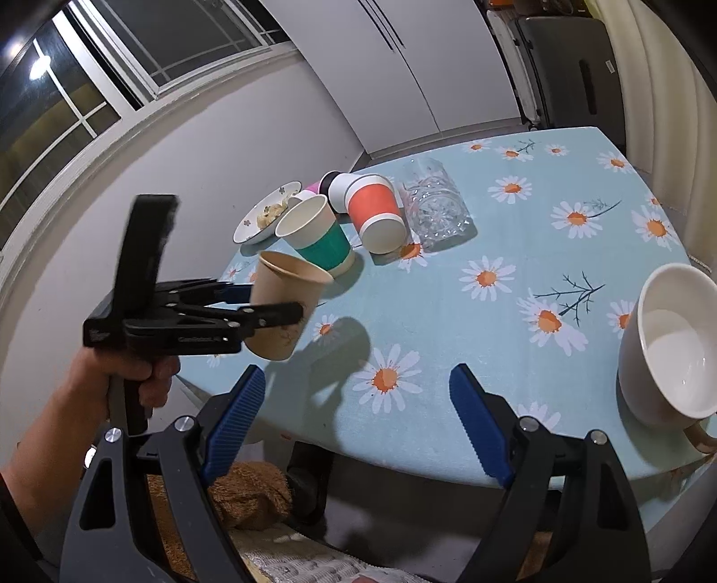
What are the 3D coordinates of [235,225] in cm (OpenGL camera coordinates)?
(-43.7, 26.6, -91.5)

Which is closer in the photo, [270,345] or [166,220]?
[166,220]

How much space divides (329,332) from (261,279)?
0.115 m

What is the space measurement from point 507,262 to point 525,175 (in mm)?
163

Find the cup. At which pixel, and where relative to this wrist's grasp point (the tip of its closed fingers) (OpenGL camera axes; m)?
(285,282), offset (-0.056, 0.049, -0.085)

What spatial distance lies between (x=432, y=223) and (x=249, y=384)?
0.262 metres

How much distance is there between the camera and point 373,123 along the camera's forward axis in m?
1.437

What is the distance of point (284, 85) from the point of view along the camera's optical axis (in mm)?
1076

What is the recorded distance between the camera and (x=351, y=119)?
4.744 feet

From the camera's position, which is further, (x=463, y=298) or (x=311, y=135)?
(x=311, y=135)

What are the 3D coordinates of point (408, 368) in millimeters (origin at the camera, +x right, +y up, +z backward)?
(47, -62, -235)

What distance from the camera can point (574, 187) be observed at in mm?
239

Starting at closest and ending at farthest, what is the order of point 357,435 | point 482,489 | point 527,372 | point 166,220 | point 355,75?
point 166,220
point 527,372
point 357,435
point 482,489
point 355,75

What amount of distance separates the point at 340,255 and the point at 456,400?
264mm

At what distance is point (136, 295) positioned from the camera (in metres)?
0.140

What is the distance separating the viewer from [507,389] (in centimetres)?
17.7

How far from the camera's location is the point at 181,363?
1.520ft

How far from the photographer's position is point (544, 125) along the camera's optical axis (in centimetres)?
84.1
